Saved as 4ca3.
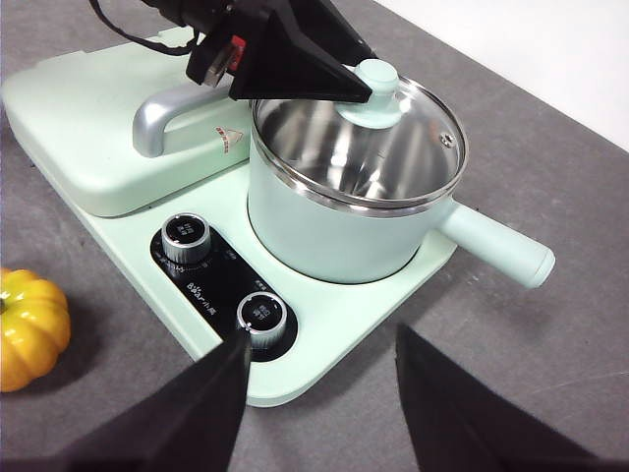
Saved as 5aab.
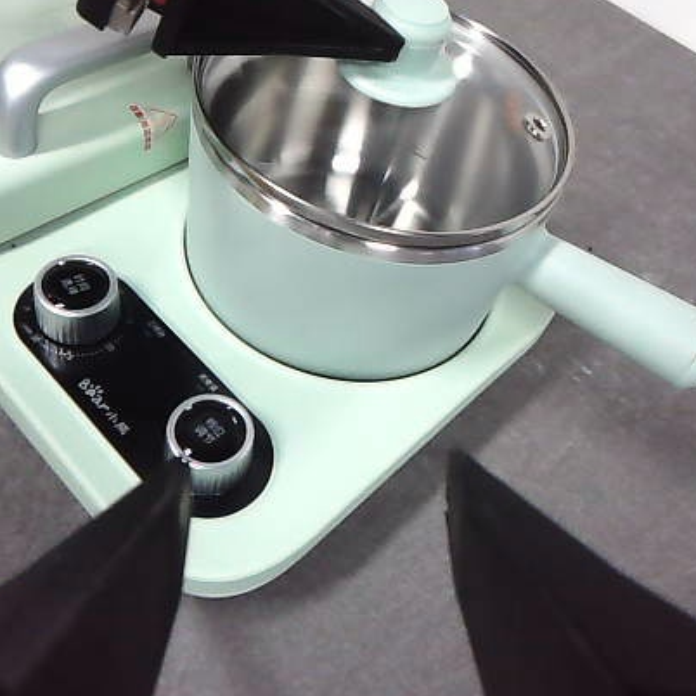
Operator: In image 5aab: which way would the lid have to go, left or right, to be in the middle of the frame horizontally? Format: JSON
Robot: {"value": "left"}
